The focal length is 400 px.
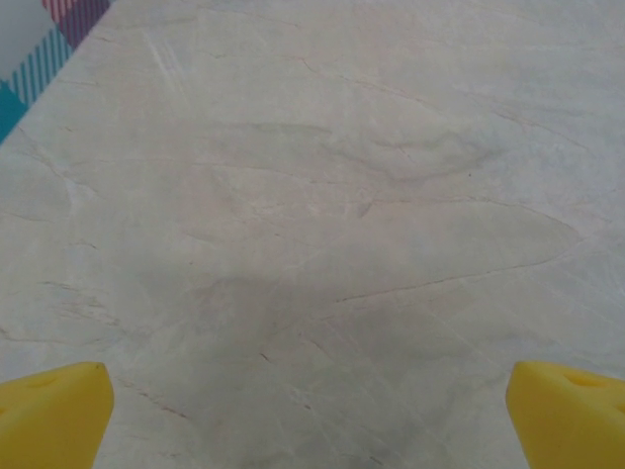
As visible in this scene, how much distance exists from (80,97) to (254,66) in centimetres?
13.2

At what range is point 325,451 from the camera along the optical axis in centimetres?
15.2

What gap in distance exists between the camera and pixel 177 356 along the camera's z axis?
178 mm

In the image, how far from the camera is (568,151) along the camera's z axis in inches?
8.44

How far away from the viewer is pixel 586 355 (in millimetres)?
160

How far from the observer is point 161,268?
20.3cm

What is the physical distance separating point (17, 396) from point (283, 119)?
0.692ft

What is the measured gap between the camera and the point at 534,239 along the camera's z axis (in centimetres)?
18.9

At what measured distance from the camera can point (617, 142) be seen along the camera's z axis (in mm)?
214

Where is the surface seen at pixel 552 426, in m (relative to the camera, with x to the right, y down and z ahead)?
(0.047, 0.038, 0.079)

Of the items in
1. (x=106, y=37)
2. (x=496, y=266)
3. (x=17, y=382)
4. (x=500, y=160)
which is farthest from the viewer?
(x=106, y=37)

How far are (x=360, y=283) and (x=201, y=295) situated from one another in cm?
7.7

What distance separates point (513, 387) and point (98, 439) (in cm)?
9.6

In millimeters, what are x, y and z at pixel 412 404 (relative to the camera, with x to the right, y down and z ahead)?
(39, 68, 157)

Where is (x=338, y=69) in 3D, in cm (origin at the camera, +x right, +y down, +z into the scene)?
(1.8, -11.4, 27.3)

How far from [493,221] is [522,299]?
1.63 inches

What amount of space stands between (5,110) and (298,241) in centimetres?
30.9

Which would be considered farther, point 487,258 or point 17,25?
point 17,25

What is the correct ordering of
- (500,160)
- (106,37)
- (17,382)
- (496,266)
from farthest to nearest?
(106,37) > (500,160) > (496,266) > (17,382)

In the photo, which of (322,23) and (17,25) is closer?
(322,23)

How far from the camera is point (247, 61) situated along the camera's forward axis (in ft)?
0.952

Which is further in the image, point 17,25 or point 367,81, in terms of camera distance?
point 17,25

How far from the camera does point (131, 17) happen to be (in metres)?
0.343
